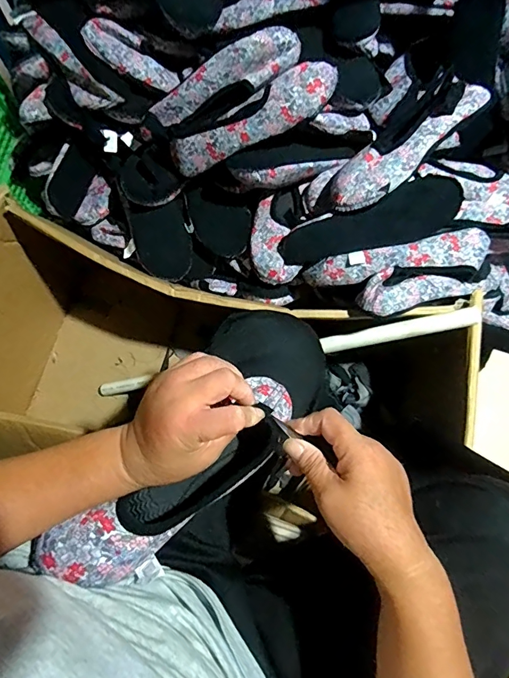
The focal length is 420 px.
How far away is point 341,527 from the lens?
0.307 meters

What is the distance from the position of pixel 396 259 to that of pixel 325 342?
158 mm

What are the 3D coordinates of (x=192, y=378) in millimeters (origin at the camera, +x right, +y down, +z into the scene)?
(-49, 32, 338)

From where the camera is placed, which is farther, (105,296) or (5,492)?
(105,296)

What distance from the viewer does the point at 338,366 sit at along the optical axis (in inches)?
31.18

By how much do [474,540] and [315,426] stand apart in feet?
0.556

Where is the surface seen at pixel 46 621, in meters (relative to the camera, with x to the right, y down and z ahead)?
(-0.132, 0.180, 0.270)

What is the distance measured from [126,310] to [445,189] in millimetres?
614

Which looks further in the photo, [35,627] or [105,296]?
[105,296]

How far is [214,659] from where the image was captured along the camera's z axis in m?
0.339

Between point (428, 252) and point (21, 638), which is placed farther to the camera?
point (428, 252)

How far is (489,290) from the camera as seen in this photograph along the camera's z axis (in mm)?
628

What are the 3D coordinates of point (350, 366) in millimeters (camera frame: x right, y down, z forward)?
(179, 51, 793)

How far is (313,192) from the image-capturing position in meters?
0.658

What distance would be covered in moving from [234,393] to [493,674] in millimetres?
311

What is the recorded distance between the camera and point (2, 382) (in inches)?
29.63

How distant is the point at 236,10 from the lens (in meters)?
0.626

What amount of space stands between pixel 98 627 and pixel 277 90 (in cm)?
61.6

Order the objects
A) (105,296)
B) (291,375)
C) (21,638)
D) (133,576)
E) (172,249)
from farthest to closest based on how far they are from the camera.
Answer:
(105,296) → (172,249) → (291,375) → (133,576) → (21,638)

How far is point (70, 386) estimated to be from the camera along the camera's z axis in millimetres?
835

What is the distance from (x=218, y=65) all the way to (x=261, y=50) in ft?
0.202

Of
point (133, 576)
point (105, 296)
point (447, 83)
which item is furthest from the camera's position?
point (105, 296)

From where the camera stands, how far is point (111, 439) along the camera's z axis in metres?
0.352
